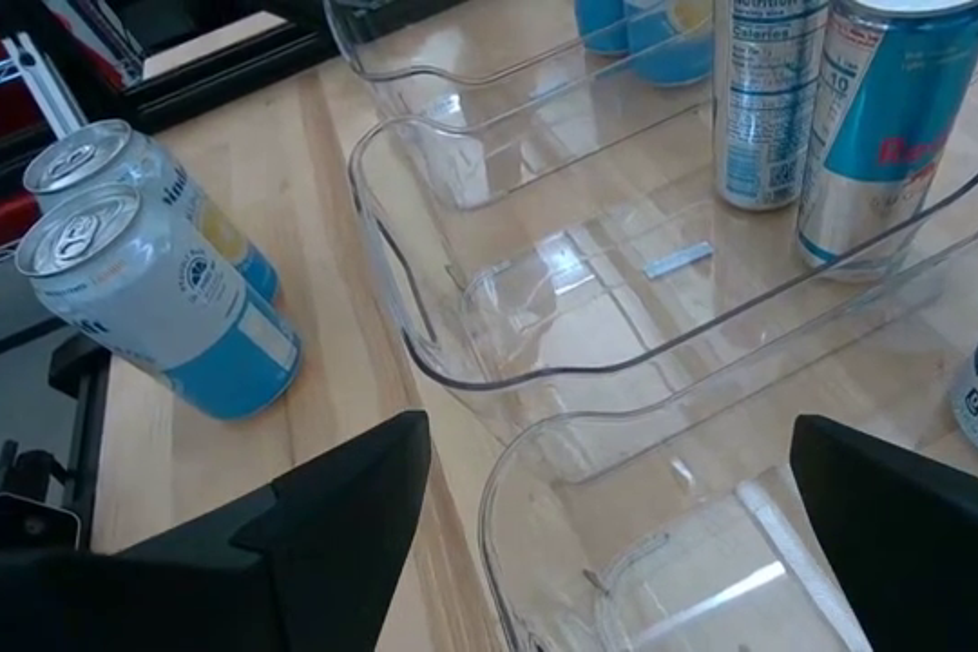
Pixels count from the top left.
Q: what in-plane offset gets the end effector aligned with the blue-tabbed soda can near column 904, row 46 in the wrist cam view
A: 105 mm to the left and 76 mm up B: 105 mm to the right and 76 mm down C: 105 mm to the left and 76 mm down D: 105 mm to the right and 76 mm up
A: D
Q: What is the remaining forward travel for the fingers to reach the blue-tabbed soda can near column 904, row 46?
A: 67 mm B: 37 mm C: 121 mm D: 218 mm
A: C
